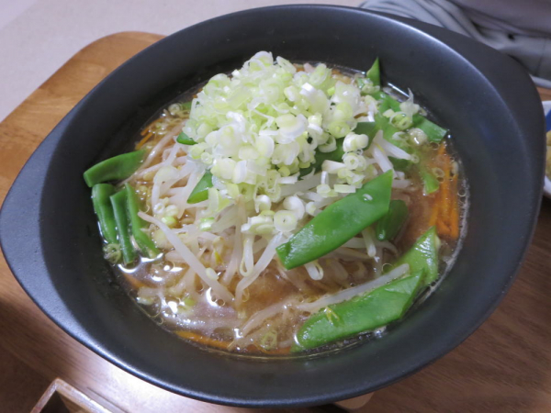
how long is the thing, the green vegetable at x=360, y=313
A) 0.01 m
B) 0.05 m
C) 0.03 m
D) 0.02 m
=> B)
Ignore everything else; how wide is the ramen soup?
A) 0.23 m
B) 0.10 m
C) 0.15 m
D) 0.35 m
=> C)
Please report the distance between the lens and the orange carrot piece at x=455, y=210.
A) 0.19 m
B) 0.26 m
=> B)
